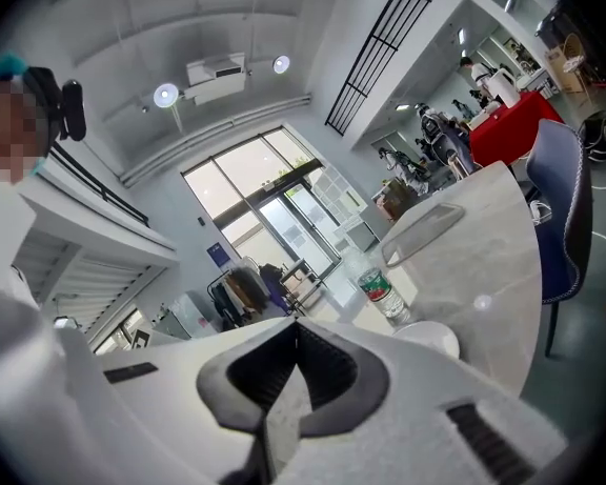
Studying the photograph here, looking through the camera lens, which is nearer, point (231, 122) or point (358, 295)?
point (358, 295)

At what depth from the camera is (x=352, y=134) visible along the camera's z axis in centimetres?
441.7

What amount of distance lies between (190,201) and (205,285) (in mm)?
1974

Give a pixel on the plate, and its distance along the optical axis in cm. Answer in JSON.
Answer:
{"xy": [431, 338], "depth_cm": 22.4}

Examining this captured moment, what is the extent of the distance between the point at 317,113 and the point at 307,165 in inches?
91.36

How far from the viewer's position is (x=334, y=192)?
11.522 feet

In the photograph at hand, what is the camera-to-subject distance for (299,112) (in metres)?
4.771

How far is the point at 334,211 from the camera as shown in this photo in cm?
395.6

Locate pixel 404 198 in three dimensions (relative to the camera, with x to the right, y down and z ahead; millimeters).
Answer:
(2924, -1261, 4089)

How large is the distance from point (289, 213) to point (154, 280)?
11.569 ft

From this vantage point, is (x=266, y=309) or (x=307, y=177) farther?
(x=307, y=177)

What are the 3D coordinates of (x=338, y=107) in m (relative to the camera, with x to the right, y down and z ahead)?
(1.170, -4.333, 4.182)

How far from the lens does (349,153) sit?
4781mm

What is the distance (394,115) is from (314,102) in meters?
2.799

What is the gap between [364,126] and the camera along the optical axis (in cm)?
396.9

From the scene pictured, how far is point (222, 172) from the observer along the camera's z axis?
12.532 feet

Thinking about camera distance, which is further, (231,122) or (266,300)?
(231,122)

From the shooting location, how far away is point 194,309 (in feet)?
7.519
